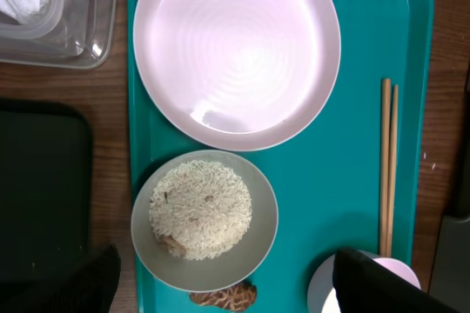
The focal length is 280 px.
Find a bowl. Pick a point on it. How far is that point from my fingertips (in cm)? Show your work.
Where the fingertips would meet: pixel (225, 257), depth ≈ 9.5 cm
Bowl: pixel (208, 275), depth ≈ 25.6 cm
Forward = object depth − fingertip depth = 25.6 − 9.5 = 16.1 cm
Right of the fingertips ≈ -1.7 cm
Down from the fingertips ≈ 7.3 cm
Distance = √(forward² + right² + down²) = √(16.1² + (-1.7)² + 7.3²) = 17.8 cm
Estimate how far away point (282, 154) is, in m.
0.289
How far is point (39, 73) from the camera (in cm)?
23.4
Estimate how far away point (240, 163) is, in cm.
25.2
